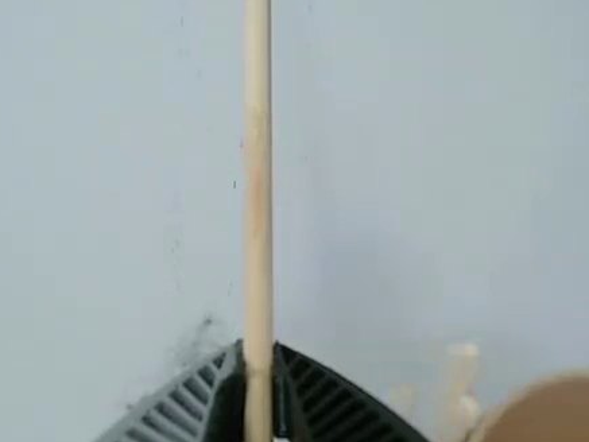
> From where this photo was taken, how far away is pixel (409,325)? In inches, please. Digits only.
12.1
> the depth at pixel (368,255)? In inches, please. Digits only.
11.4
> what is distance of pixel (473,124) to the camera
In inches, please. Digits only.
10.5
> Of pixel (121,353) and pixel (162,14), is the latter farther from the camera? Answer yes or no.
no
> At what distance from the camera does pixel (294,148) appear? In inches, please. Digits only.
10.4
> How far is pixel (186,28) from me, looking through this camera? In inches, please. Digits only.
9.6
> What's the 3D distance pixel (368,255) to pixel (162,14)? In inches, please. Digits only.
5.4
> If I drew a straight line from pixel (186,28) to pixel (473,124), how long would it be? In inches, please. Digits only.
5.0
